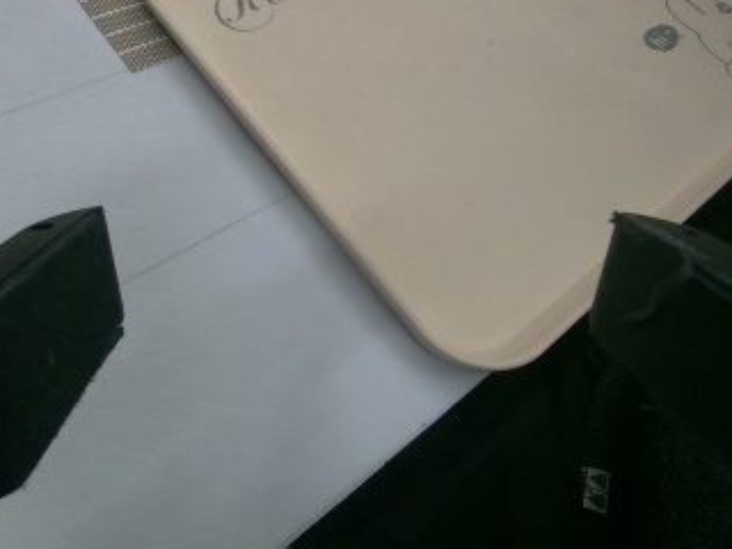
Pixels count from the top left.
| front-most of the spot at pixel x=5, y=138, the spot at pixel x=252, y=33 | The spot at pixel x=5, y=138 |
| distance from camera to the spot at pixel x=691, y=522 | 19.3cm |
| sensor-to-spot at pixel x=426, y=239 distance | 21.3cm |
| camera-to-spot at pixel x=1, y=142 distance | 18.3cm |
| camera-to-spot at pixel x=273, y=56 distance | 23.5cm |
| range to the spot at pixel x=673, y=332 | 7.7cm |
